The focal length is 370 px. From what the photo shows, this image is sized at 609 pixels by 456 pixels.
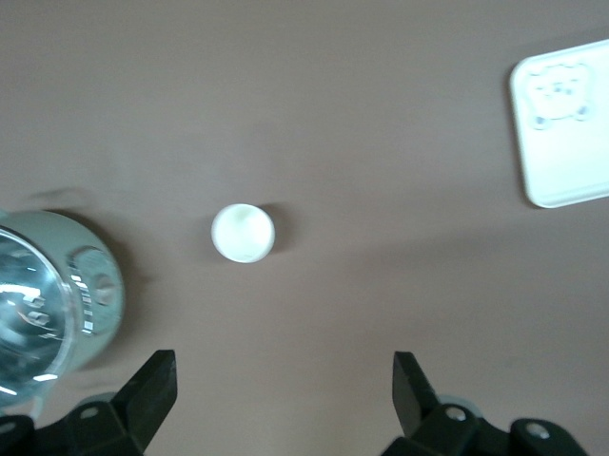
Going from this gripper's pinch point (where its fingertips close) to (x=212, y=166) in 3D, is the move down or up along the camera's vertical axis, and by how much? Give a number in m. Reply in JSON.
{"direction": "up", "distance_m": 0.161}

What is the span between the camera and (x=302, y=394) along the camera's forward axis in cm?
59.7

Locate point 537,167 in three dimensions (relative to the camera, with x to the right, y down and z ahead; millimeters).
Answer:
(344, -97, 548)

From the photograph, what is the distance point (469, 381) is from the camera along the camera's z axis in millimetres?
591

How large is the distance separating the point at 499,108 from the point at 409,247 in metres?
0.243

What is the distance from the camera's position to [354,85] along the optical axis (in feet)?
1.768

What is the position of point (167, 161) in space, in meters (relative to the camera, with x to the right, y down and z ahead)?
(-0.210, -0.106, 0.554)

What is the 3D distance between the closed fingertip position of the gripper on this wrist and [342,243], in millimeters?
410

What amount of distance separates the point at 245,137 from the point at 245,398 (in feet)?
1.366

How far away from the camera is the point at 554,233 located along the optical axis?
0.562m

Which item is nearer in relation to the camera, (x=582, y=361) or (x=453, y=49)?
(x=453, y=49)

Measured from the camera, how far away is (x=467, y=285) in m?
0.572

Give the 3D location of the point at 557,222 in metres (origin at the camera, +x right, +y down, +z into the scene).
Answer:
(0.382, -0.014, 0.560)

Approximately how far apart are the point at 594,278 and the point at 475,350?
21.4 centimetres

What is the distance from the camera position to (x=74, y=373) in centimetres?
59.5

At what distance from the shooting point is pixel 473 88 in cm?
53.8

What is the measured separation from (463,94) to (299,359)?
1.565 feet

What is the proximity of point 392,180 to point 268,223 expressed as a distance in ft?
0.667

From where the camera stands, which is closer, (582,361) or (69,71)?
(69,71)

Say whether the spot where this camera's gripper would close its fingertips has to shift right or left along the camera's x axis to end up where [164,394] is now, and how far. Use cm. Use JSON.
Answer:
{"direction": "left", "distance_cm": 4.5}

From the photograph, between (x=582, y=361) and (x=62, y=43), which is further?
(x=582, y=361)

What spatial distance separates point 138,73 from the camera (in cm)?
54.0

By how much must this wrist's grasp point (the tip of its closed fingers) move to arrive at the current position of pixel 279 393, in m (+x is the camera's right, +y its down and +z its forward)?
(-0.035, 0.201, 0.433)

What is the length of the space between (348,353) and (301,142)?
338 mm

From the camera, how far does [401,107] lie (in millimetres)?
542
